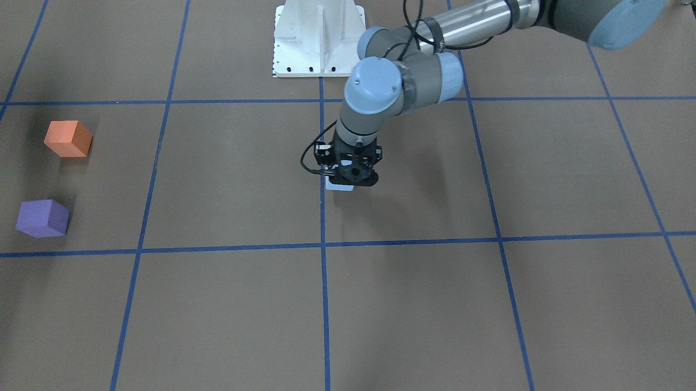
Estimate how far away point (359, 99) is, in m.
0.54
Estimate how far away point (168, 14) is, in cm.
109.6
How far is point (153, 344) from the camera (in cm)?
73.6
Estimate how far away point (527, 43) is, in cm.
112.0
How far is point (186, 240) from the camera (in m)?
0.82
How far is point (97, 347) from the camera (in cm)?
72.7
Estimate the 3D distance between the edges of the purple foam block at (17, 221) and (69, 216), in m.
0.09
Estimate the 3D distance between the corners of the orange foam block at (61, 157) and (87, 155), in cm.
5.3
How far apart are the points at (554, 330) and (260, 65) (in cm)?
96.5
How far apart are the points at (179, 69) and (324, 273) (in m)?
0.68
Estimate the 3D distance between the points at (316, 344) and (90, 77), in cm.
89.5
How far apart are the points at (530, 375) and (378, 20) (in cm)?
100.4
